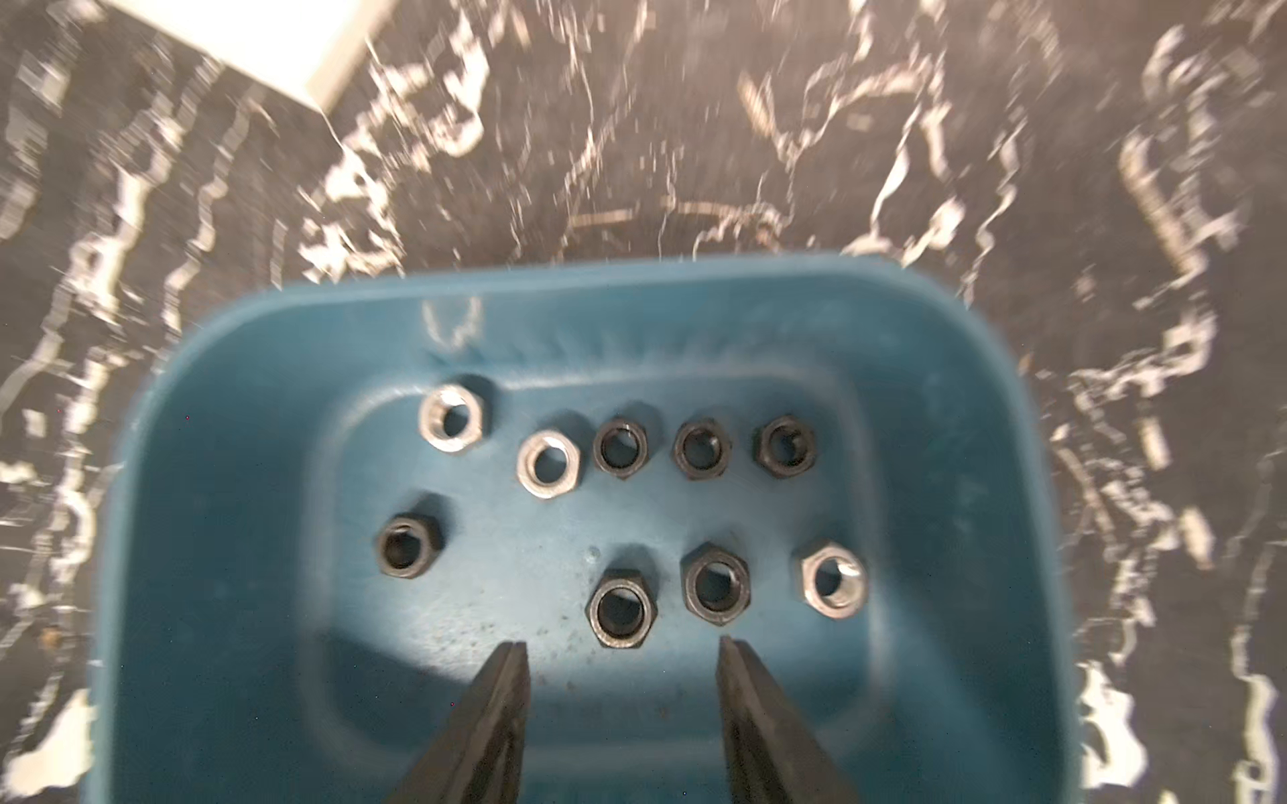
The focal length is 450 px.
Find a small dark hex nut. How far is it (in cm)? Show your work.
Pixel: (717, 612)
Opposite edges: (681, 568), (749, 602)
Span in pixels = sqrt((749 - 681)**2 + (602 - 568)**2) = 76 px
True span ~ 2.7 cm
Depth = focal length * true span / span in pixels = 450 * 2.7 / 76 = 16.0 cm
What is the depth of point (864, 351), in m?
0.163
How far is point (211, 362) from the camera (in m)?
0.134
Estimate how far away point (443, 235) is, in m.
0.199
